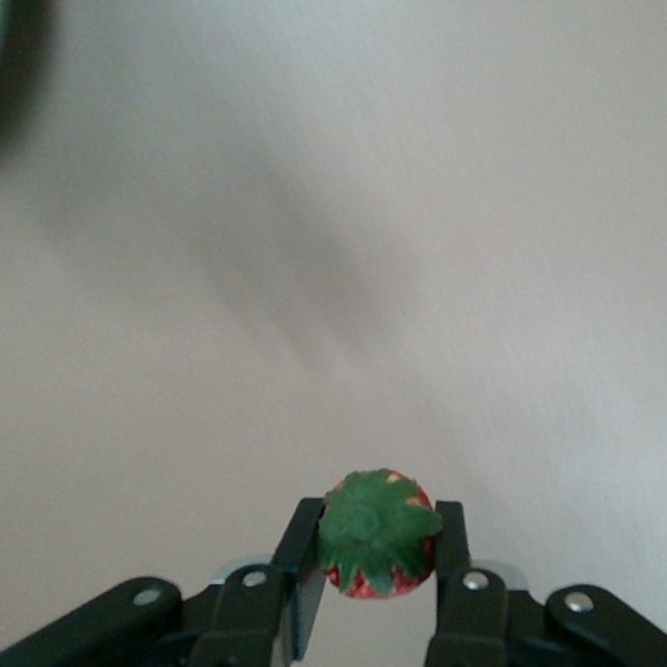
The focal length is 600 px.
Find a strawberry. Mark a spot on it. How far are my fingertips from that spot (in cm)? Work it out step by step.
Where the fingertips would meet: at (380, 558), depth ≈ 16.4 cm
Strawberry: at (379, 522), depth ≈ 14.3 cm
Forward = object depth - fingertip depth = 14.3 - 16.4 = -2.1 cm
Right of the fingertips ≈ 0.1 cm
Down from the fingertips ≈ -1.7 cm
Distance = √(forward² + right² + down²) = √((-2.1)² + 0.1² + (-1.7)²) = 2.7 cm
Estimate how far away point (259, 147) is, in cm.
24.6
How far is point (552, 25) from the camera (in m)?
0.239
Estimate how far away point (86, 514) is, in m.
0.275
